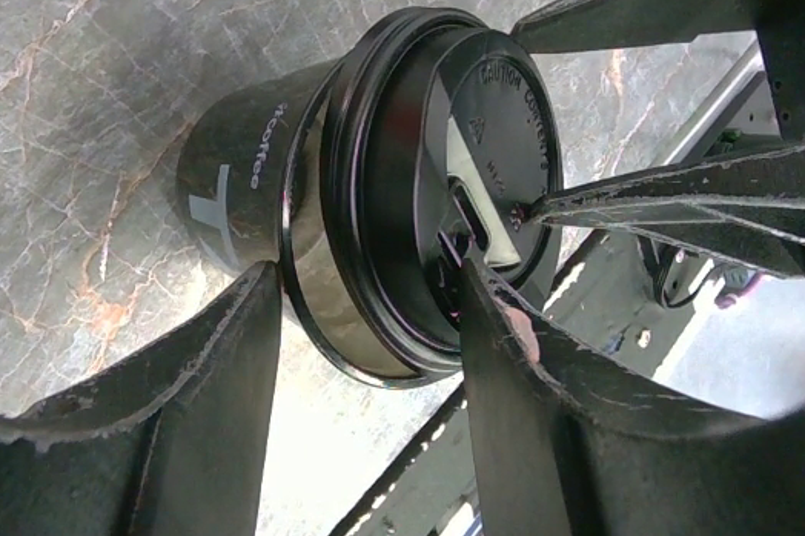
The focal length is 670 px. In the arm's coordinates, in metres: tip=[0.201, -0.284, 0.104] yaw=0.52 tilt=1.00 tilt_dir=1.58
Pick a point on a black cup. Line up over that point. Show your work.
Black cup: pixel (377, 157)
Where the gripper would land: (367, 276)
Gap right in the image ≈ -0.004 m
Gap up in the image ≈ 0.027 m
Image right, in the arm's axes = (cos(yaw), sin(yaw)) = (cos(0.52), sin(0.52)) = (0.868, 0.497)
Image up, in the arm's axes = (-sin(yaw), cos(yaw)) = (-0.497, 0.868)
Move = gap right × image right + gap up × image up = -0.004 × (0.868, 0.497) + 0.027 × (-0.497, 0.868) = (-0.017, 0.021) m
Goal = tip + move = (0.201, -0.284) + (-0.017, 0.021) = (0.184, -0.263) m
Distance to move = √((-0.017)² + 0.021²) = 0.027 m
Lined up already (within 0.02 m)? 0.027 ≥ 0.02, so no
